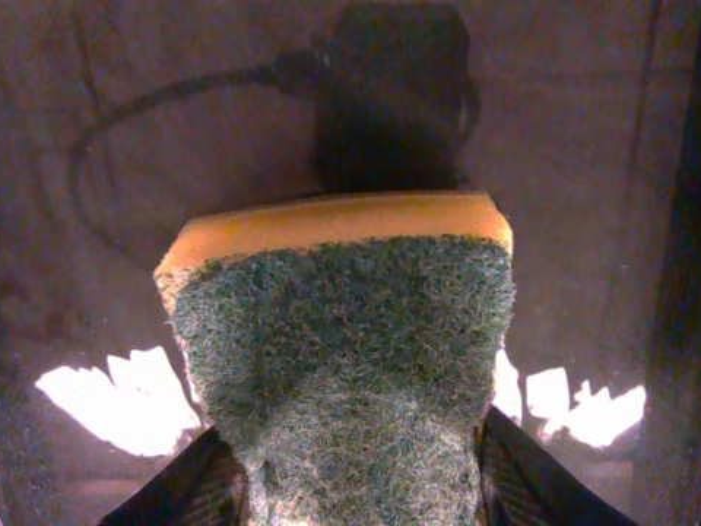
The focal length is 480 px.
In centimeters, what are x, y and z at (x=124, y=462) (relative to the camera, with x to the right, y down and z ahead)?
(-5.4, 4.8, 11.5)

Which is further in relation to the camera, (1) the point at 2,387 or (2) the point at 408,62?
(1) the point at 2,387

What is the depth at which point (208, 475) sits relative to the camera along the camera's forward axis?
0.246 ft

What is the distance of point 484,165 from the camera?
8.7 cm

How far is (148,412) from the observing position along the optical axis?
0.11m

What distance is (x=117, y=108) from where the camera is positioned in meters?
0.09

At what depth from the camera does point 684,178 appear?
0.09 meters

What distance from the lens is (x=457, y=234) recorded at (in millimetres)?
68

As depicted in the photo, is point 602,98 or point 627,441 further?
point 627,441

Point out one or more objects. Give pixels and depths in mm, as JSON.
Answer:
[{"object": "green-topped yellow foam sponge", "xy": [352, 351], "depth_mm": 73}]

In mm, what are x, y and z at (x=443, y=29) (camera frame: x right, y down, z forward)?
(16, -39, 79)

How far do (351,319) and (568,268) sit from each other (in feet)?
0.16

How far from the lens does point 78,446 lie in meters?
0.11

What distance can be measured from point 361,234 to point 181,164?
4.2 centimetres

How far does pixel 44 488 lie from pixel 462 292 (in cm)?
11.7

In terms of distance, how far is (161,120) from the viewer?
8.7 centimetres
